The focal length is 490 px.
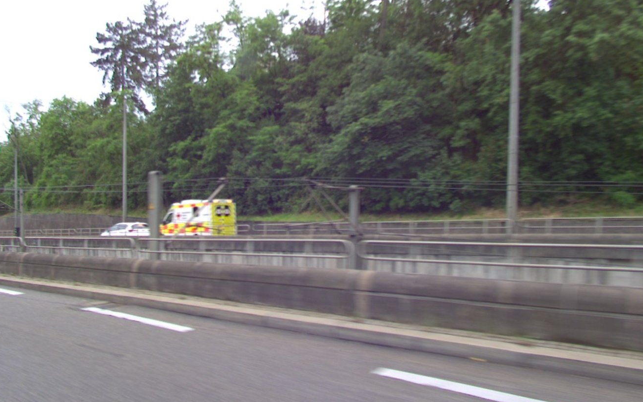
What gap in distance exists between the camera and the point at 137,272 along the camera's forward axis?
9.47m

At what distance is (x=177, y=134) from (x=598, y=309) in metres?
38.0

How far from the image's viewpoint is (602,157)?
72.9ft

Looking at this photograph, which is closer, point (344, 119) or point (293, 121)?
point (344, 119)

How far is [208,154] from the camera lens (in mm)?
34817

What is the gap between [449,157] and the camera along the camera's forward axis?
25.6 m

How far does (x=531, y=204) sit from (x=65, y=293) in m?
20.7

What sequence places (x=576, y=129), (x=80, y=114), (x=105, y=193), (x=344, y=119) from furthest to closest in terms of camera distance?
(x=80, y=114), (x=105, y=193), (x=344, y=119), (x=576, y=129)

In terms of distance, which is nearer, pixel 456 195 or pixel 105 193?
pixel 456 195

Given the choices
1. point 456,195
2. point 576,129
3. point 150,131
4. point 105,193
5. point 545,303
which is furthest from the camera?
point 150,131

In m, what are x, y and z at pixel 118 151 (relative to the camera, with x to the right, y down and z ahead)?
(-19.87, -4.74, 46.53)

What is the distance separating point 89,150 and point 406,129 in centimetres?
3425

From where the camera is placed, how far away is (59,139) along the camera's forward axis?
57.5m

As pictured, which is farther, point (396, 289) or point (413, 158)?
point (413, 158)

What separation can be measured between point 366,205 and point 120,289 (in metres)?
21.1

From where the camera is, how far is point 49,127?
57735 mm

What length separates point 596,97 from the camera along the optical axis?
2176 centimetres

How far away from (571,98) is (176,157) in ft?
86.5

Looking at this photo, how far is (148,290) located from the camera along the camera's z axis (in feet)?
29.4

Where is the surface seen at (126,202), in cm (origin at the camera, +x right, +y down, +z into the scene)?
(-1668, 12, 4065)

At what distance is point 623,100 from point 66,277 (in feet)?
70.9

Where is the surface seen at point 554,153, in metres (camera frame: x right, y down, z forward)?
(10.65, -2.13, 23.77)

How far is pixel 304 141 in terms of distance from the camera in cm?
3352
